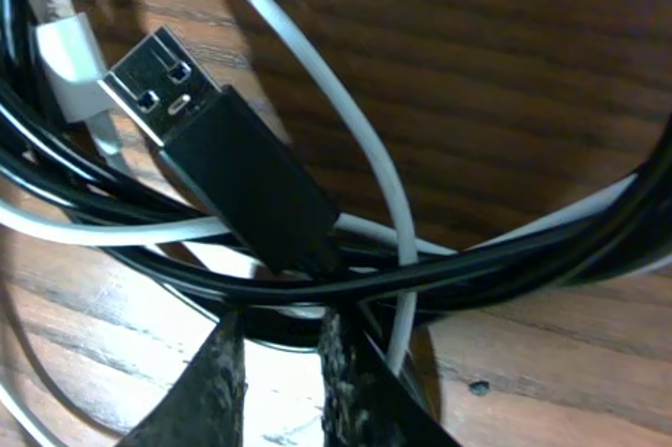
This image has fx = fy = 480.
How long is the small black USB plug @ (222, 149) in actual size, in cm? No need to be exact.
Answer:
5
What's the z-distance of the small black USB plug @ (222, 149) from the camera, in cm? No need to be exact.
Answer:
7
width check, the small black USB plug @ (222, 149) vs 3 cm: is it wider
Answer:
No
